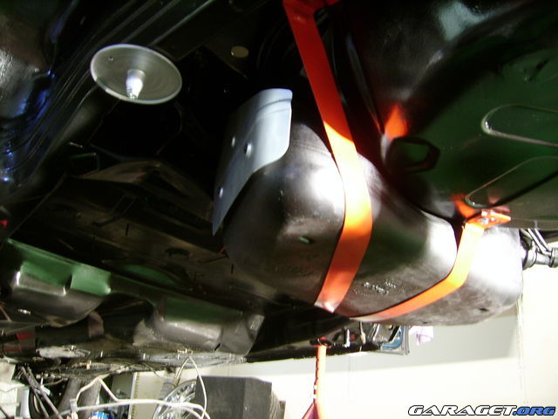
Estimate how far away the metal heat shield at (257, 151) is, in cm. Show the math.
Edges: (255, 95), (218, 230)
Actual size: about 20.0 cm
Size in the image = sqrt((255 - 218)^2 + (230 - 95)^2) = 140 px
Focal length: about 560 px
Depth = focal length * actual size / size in the image = 560 * 20.0 / 140 = 80.0 cm
